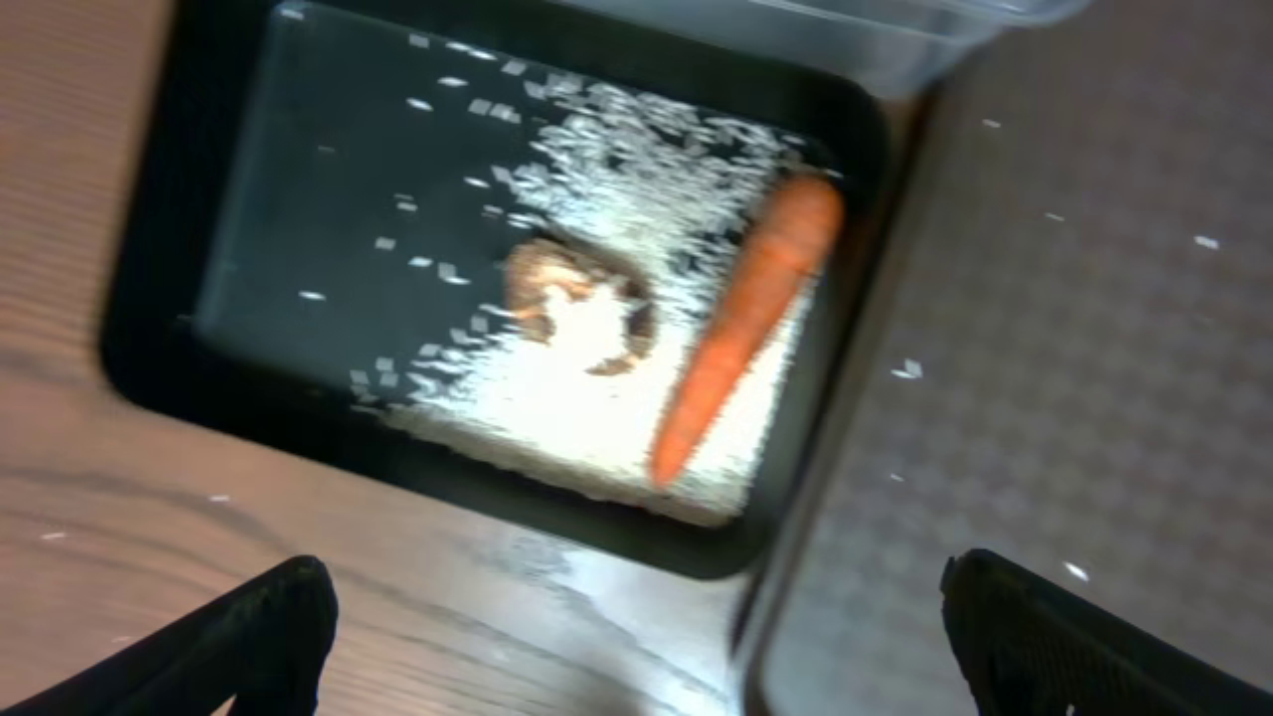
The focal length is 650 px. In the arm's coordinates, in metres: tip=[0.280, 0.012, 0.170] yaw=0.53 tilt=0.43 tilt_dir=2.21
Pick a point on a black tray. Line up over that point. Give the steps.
Black tray: pixel (249, 398)
Where the gripper would land: (659, 434)
Error right in the image ≈ -0.179 m
Error up in the image ≈ 0.010 m
Image right, in the arm's axes = (cos(yaw), sin(yaw)) = (cos(0.53), sin(0.53)) = (0.863, 0.506)
Image up, in the arm's axes = (-sin(yaw), cos(yaw)) = (-0.506, 0.863)
Move = error right · image right + error up · image up = -0.179 · (0.863, 0.506) + 0.010 · (-0.506, 0.863) = (-0.160, -0.082) m
New position = tip + move = (0.280, 0.012) + (-0.160, -0.082) = (0.120, -0.070) m
Length of the move = √((-0.160)² + (-0.082)²) = 0.180 m
Lined up before the move (within 0.02 m)? 0.180 ≥ 0.02, so no
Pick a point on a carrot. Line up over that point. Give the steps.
Carrot: pixel (788, 241)
Where the gripper would land: (659, 434)
Error right in the image ≈ 0.047 m
Error up in the image ≈ 0.074 m
Image right, in the arm's axes = (cos(yaw), sin(yaw)) = (cos(0.53), sin(0.53)) = (0.863, 0.506)
Image up, in the arm's axes = (-sin(yaw), cos(yaw)) = (-0.506, 0.863)
Move = error right · image right + error up · image up = 0.047 · (0.863, 0.506) + 0.074 · (-0.506, 0.863) = (0.003, 0.088) m
New position = tip + move = (0.280, 0.012) + (0.003, 0.088) = (0.283, 0.100) m
Length of the move = √(0.003² + 0.088²) = 0.088 m
Lined up before the move (within 0.02 m)? 0.088 ≥ 0.02, so no
